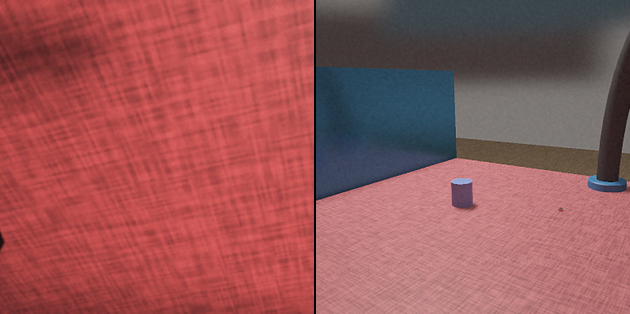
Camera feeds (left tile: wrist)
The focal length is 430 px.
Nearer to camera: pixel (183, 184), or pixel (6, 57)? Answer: pixel (6, 57)
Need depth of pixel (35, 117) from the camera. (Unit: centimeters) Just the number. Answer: 22.6
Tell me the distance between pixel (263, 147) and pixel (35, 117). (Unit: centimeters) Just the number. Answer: 12.0
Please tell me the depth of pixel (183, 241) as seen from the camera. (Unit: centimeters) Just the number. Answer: 26.8
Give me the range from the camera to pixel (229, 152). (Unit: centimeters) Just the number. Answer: 22.7
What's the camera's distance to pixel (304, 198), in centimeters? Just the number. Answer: 24.0
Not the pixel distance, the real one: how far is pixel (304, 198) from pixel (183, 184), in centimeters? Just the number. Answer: 7.1
